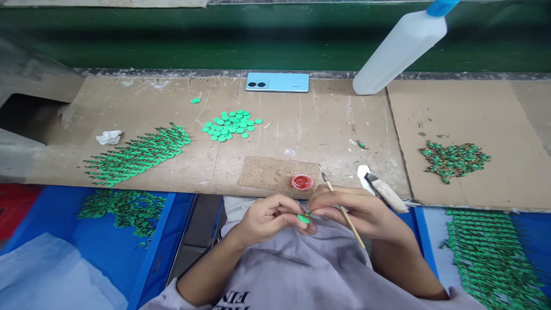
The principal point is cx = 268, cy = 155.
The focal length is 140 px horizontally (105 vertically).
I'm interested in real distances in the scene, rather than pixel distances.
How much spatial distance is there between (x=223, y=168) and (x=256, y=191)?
100 mm

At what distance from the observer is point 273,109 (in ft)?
1.119

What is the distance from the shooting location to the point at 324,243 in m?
0.310

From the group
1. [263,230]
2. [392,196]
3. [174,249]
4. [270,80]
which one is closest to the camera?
[263,230]

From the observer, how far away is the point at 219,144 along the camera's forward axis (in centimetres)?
31.9

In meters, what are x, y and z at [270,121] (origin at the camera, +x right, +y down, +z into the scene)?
(0.005, -0.108, 0.332)

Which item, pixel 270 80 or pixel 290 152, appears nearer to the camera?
pixel 290 152

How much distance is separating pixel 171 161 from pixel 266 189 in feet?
0.762

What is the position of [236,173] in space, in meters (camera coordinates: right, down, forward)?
(-0.068, 0.053, 0.300)

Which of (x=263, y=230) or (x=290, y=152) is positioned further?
(x=290, y=152)

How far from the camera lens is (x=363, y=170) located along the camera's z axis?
0.294 m

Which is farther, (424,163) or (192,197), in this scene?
(192,197)

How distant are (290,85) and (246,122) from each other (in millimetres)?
170

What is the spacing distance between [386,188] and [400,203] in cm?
4.1

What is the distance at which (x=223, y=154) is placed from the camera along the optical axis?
1.027 feet

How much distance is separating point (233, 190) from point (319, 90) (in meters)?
0.382

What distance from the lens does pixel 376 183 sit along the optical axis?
276 mm

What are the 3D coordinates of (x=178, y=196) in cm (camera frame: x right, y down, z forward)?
(-27.1, 16.8, 41.2)

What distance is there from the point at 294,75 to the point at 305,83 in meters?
0.045

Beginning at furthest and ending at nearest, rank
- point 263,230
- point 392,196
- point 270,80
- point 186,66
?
point 186,66
point 270,80
point 392,196
point 263,230

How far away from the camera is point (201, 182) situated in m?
0.297

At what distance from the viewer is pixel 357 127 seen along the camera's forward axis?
32.0cm

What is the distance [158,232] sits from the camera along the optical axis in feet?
1.216
